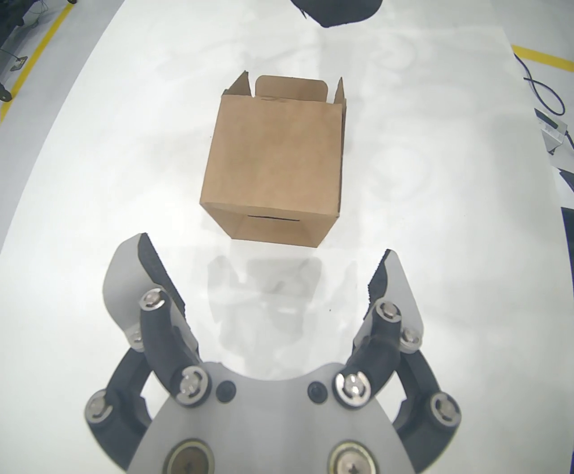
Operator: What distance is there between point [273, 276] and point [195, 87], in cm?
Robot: 23.7 cm
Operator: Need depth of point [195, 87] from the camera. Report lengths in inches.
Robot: 9.7 in
